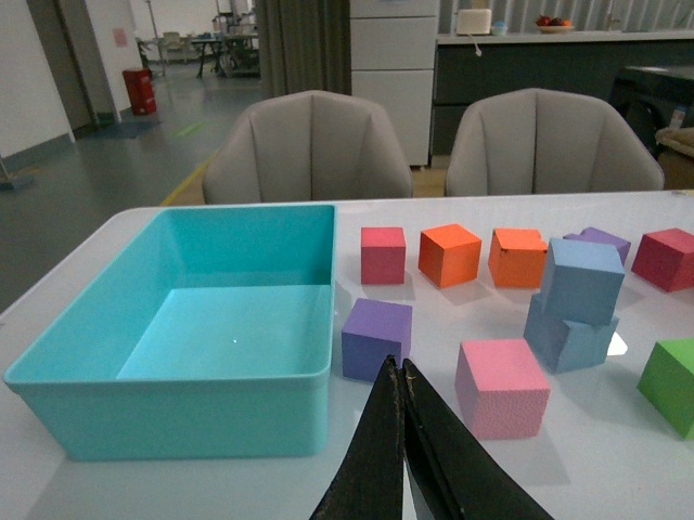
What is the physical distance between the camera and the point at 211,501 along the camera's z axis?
335 millimetres

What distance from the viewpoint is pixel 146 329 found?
1.704 feet

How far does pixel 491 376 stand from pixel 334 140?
79.0 centimetres

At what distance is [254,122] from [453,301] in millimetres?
722

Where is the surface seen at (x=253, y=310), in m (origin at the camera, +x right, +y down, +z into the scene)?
(-0.119, 0.056, 0.552)

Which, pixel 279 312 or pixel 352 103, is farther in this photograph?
pixel 352 103

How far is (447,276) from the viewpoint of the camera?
576mm

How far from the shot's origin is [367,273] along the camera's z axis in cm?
58.4

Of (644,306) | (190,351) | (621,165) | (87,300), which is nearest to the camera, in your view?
(87,300)

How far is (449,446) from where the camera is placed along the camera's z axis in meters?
0.070

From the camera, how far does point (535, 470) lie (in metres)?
0.351

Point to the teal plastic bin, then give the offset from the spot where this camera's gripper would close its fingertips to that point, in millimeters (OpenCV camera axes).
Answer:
(194, 325), offset (-195, 51, 427)

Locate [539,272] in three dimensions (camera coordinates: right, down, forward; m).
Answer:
(0.250, 0.008, 0.560)

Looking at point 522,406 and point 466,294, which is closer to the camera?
point 522,406

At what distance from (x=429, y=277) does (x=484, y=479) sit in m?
0.544

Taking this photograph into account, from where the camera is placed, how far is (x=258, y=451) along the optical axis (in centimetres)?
35.7

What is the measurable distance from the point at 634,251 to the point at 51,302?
0.851 metres

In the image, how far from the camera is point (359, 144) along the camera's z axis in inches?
39.50
